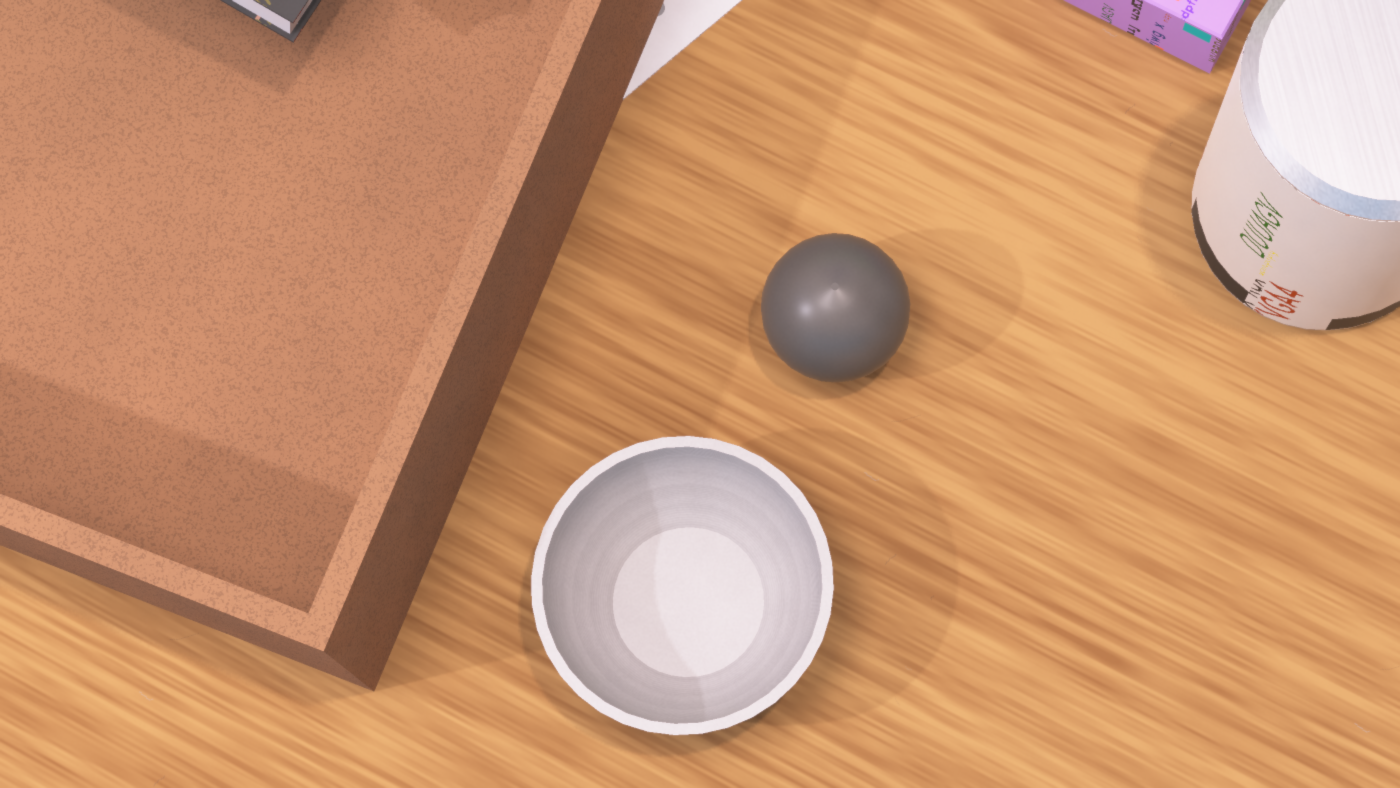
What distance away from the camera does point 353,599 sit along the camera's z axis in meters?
0.70

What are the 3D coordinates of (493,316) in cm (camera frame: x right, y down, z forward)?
(-5.8, -2.2, 73.8)

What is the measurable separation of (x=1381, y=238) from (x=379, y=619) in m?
0.29

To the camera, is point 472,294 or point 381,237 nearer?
point 472,294

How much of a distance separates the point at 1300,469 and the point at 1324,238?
0.309ft

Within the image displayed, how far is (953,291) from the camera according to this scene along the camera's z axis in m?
0.78

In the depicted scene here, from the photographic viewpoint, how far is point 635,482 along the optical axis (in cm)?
75.1

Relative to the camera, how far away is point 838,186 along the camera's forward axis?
0.79 m

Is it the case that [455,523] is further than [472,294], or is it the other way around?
[455,523]

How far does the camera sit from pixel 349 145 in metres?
0.80

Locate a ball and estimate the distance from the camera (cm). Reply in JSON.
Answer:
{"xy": [835, 307], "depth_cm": 73.6}

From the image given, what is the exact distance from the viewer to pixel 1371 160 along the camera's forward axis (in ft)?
2.19

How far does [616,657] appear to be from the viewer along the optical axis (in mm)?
751

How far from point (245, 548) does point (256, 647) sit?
1.14 inches

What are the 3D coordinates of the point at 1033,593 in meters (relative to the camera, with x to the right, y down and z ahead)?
(0.095, 0.057, 0.756)

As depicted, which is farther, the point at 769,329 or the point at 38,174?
the point at 38,174

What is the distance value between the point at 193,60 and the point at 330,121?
0.156 feet

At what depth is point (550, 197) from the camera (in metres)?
0.75
